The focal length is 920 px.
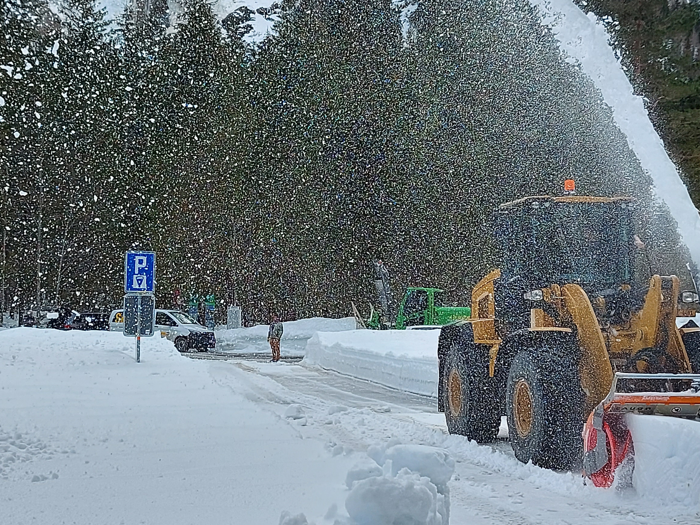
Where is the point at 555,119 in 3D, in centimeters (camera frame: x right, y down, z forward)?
(772, -547, 3592)

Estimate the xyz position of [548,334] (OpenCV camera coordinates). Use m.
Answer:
(1.88, 0.68, 9.25)

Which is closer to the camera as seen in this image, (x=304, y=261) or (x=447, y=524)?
(x=447, y=524)

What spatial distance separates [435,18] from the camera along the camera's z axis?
4201 centimetres

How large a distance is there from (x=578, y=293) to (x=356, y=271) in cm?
3925

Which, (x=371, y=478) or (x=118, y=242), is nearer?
(x=371, y=478)

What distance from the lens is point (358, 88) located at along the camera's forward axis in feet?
163

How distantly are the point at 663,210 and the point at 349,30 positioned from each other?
4277cm

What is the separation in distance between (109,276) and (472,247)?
1846 centimetres

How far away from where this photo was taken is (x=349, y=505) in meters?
4.19

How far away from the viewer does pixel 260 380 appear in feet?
63.1

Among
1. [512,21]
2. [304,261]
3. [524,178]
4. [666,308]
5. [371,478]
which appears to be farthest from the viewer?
[304,261]

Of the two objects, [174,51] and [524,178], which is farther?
[174,51]

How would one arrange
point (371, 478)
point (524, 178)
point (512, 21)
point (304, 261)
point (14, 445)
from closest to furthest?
point (371, 478) < point (14, 445) < point (512, 21) < point (524, 178) < point (304, 261)

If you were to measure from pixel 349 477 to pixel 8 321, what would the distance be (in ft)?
143

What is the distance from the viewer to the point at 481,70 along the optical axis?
146ft

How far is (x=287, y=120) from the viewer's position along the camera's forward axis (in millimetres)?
49616

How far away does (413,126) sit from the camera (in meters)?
47.4

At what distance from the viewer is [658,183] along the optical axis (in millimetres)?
10457

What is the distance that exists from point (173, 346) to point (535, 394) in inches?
740

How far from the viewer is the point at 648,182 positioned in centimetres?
1120

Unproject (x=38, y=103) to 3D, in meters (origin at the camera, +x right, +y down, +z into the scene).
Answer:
(-15.42, -7.88, 43.98)

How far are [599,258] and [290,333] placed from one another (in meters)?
30.3
